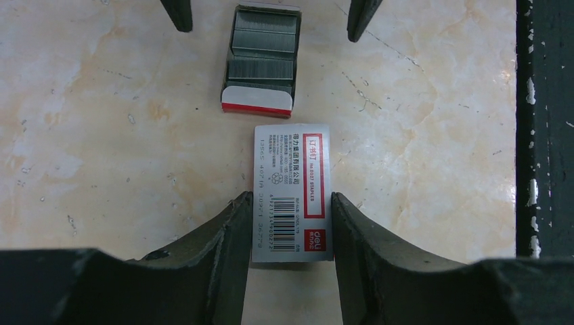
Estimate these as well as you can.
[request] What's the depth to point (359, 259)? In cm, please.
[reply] 8.6 centimetres
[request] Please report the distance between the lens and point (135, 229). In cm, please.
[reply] 14.8 centimetres
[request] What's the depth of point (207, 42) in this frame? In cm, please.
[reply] 17.8 centimetres
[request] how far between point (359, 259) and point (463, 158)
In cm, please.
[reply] 11.7 centimetres
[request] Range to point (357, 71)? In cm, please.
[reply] 17.8 centimetres
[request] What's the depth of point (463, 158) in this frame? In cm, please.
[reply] 16.6 centimetres
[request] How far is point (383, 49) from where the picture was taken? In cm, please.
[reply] 18.3 centimetres
